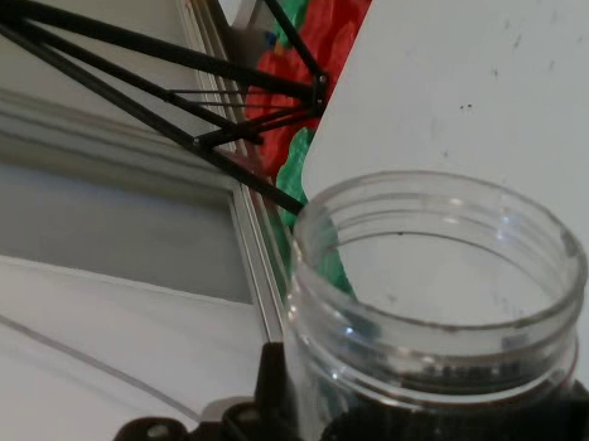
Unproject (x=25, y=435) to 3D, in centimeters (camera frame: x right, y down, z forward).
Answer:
(-24.5, 19.7, 68.4)

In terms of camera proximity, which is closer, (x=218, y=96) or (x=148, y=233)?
(x=148, y=233)

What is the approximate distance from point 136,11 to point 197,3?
6.35 inches

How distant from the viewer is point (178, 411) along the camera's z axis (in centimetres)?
77.5

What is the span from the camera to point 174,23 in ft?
6.753

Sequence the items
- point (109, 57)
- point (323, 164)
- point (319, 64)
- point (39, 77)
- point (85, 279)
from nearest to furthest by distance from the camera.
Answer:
point (323, 164) → point (85, 279) → point (319, 64) → point (39, 77) → point (109, 57)

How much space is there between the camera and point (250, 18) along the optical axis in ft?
4.372

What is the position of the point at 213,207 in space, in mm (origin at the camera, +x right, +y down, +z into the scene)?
(-126, -21, 1184)

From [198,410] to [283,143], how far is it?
1.518 feet

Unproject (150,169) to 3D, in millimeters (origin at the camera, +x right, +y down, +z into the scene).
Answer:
(-219, -78, 1154)

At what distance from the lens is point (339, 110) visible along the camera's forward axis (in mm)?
809

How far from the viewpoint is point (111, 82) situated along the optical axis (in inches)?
57.76

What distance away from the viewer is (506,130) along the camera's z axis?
530 mm

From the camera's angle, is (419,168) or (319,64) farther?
(319,64)

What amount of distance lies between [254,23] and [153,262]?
0.536 meters

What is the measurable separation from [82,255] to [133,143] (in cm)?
24.3

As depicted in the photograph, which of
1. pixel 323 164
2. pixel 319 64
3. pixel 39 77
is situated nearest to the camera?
pixel 323 164

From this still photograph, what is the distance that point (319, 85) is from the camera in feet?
3.219

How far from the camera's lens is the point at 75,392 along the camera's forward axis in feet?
2.459

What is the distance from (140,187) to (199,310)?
11.36 inches

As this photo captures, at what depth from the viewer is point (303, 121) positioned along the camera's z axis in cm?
98.3

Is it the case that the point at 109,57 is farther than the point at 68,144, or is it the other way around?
the point at 109,57

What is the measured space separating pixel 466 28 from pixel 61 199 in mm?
641
